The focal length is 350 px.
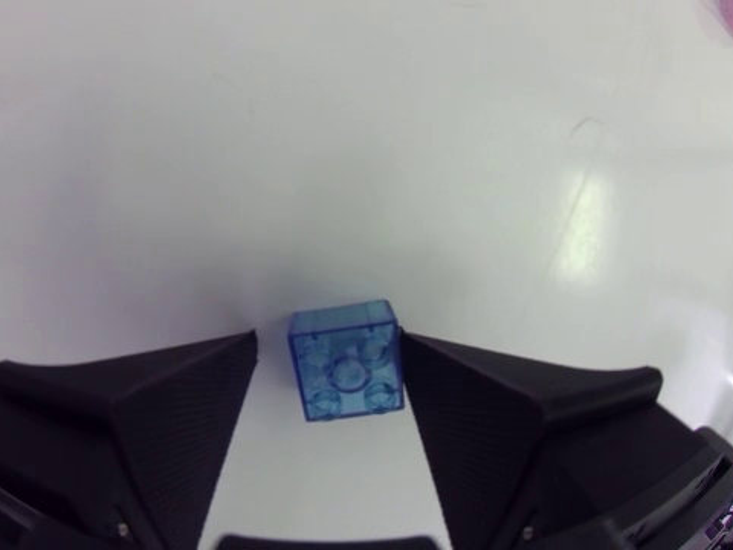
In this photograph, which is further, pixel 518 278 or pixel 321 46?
pixel 518 278

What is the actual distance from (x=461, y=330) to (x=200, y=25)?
14.5cm

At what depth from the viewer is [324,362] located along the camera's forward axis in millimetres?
99

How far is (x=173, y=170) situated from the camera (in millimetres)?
99

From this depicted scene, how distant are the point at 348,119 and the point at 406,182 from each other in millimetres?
27

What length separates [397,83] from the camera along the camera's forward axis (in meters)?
0.100

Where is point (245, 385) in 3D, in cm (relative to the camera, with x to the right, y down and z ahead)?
(-3.5, 3.4, 9.6)

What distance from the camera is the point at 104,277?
0.343ft

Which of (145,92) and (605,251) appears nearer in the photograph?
(145,92)

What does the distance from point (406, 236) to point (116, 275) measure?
0.107 metres

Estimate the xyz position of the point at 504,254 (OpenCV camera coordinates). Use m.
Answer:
(0.049, -0.007, 0.116)

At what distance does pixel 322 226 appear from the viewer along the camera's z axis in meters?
0.108

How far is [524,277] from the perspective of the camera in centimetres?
11.9

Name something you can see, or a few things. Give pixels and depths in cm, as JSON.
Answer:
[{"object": "blue brick", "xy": [347, 359], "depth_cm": 10.0}]

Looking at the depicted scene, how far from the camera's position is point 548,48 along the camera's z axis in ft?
0.327

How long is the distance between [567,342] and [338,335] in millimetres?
99

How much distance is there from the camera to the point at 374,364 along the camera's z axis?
0.102 metres

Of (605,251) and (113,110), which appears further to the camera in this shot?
(605,251)
